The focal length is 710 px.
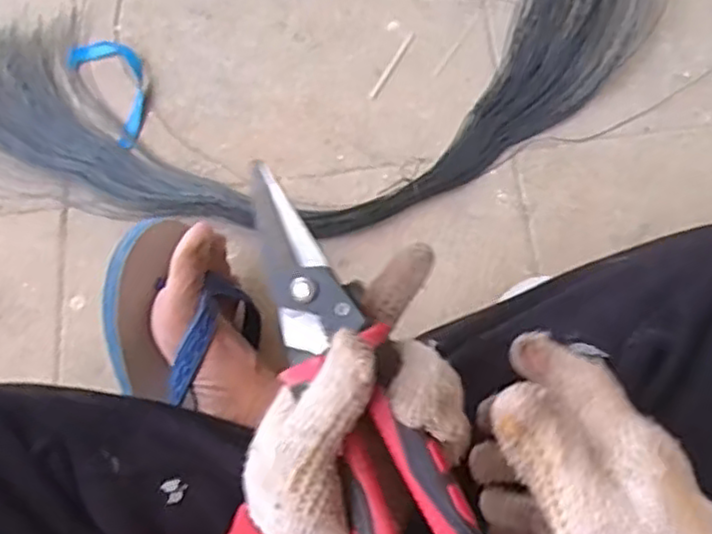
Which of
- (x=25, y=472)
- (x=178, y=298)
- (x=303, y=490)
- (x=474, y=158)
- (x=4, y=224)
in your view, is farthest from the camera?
(x=4, y=224)

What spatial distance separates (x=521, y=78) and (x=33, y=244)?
0.467 metres

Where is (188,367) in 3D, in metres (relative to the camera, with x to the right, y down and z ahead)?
(-0.116, 0.070, 0.511)

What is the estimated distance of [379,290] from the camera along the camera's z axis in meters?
0.340

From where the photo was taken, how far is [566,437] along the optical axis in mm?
269

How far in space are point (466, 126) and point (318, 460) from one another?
1.299 ft

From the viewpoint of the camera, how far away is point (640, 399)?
34.8 cm

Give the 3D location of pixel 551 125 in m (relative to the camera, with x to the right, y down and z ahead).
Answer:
(0.178, -0.129, 0.625)

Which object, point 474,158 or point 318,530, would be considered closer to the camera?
point 318,530

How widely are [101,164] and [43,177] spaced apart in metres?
0.055

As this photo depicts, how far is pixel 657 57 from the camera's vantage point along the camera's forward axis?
0.631 m

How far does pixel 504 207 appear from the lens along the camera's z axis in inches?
23.86

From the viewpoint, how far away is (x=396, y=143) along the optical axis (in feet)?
2.117

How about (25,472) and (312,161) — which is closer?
(25,472)

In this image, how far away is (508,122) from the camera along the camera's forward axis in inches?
24.48

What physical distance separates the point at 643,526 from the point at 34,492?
0.334 meters

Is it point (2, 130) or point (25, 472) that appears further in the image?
point (2, 130)

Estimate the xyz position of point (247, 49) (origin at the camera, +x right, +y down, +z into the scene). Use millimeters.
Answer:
(-104, -212, 693)

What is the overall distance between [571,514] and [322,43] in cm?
53.6

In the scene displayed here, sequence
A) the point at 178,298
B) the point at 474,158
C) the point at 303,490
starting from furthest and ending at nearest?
the point at 474,158
the point at 178,298
the point at 303,490

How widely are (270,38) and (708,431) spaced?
0.539 metres

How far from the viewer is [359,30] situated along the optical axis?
0.682m

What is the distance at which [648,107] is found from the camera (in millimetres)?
619
